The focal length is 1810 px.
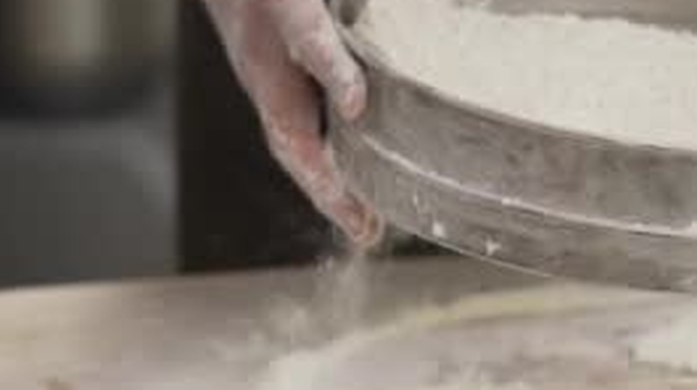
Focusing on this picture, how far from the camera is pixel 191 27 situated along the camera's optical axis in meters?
1.56

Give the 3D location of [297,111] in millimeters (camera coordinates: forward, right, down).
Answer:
(1026, -29, -47)

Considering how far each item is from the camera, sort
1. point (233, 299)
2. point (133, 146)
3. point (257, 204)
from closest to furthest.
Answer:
point (233, 299), point (257, 204), point (133, 146)

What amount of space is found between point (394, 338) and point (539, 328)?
102 millimetres

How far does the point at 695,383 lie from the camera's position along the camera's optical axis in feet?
3.79

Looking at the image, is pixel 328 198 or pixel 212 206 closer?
pixel 328 198

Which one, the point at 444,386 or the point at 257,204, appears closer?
the point at 444,386

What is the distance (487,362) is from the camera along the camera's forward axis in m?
1.18

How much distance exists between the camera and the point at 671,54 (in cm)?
108

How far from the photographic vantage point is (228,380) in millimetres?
1146

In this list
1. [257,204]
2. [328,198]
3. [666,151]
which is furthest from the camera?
[257,204]

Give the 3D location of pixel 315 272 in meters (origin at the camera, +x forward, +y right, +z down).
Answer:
(1.29, -0.02, 0.06)

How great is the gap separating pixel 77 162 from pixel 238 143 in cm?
146

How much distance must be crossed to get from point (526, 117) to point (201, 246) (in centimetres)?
69

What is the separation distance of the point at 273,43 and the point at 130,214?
1.98 m

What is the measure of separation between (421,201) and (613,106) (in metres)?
0.13

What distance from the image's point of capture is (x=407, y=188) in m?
0.95

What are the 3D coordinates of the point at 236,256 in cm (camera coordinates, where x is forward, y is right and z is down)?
(155, -10, 5)

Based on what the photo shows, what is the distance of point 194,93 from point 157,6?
4.83 feet

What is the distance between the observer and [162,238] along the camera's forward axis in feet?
9.86

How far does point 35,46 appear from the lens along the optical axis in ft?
9.67

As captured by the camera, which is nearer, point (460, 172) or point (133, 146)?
point (460, 172)

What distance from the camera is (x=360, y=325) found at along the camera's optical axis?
1.22 m
